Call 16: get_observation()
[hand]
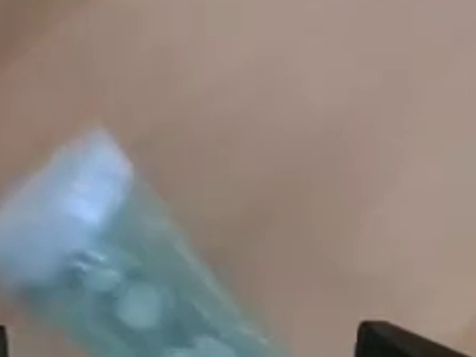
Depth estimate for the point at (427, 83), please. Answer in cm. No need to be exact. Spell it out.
Thirteen centimetres.
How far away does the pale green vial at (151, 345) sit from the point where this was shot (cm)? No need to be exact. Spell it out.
Twelve centimetres.
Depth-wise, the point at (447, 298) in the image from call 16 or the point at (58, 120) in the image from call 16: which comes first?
The point at (58, 120) in the image from call 16.
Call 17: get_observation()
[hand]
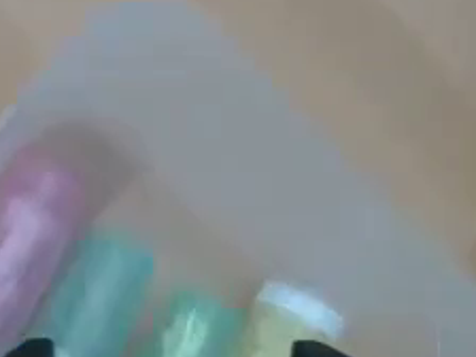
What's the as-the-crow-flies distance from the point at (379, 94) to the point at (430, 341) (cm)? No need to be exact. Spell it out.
Nine centimetres.
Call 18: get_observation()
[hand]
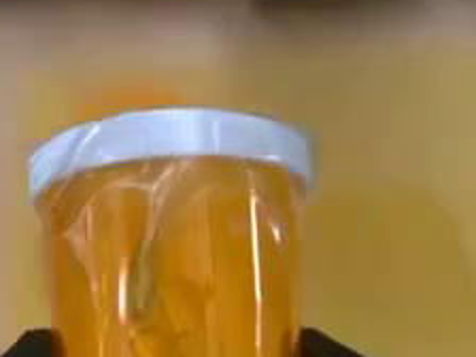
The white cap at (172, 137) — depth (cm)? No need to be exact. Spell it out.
Ten centimetres.
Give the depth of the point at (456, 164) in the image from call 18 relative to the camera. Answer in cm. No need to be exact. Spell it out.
Thirty-two centimetres.
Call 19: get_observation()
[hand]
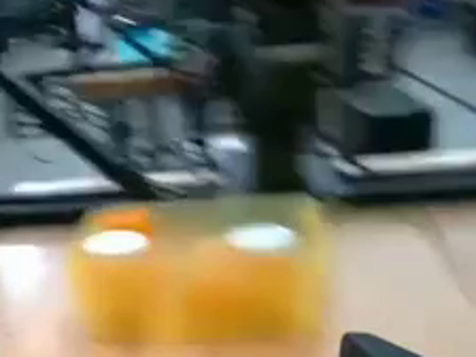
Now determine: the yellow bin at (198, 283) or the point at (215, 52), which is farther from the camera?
The point at (215, 52).
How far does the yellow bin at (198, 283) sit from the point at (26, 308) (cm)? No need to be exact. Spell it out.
Seventeen centimetres.
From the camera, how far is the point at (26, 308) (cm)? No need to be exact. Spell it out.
Fifty-five centimetres.
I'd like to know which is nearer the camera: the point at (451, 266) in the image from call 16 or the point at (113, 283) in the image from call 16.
The point at (113, 283) in the image from call 16.
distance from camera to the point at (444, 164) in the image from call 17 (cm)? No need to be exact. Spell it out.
Twenty-six centimetres.
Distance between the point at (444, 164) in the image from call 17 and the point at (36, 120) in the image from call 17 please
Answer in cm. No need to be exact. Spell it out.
Fifteen centimetres.
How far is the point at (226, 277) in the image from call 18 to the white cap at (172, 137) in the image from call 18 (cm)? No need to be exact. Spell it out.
Two centimetres.
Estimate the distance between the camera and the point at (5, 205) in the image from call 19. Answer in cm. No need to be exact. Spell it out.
Seventy-nine centimetres.
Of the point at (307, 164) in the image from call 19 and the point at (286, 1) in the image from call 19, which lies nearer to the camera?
The point at (286, 1) in the image from call 19.
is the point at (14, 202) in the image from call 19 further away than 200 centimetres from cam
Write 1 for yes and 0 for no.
0
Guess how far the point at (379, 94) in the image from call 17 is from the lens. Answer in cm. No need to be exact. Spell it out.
Twenty-six centimetres.
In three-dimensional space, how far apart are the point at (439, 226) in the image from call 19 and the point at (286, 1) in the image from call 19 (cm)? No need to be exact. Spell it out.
Twenty-six centimetres.
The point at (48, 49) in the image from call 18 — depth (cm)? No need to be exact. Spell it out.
Thirty-five centimetres.
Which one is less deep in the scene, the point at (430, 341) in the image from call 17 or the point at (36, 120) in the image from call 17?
The point at (36, 120) in the image from call 17.
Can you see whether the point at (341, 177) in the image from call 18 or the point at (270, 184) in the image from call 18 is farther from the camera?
The point at (341, 177) in the image from call 18.
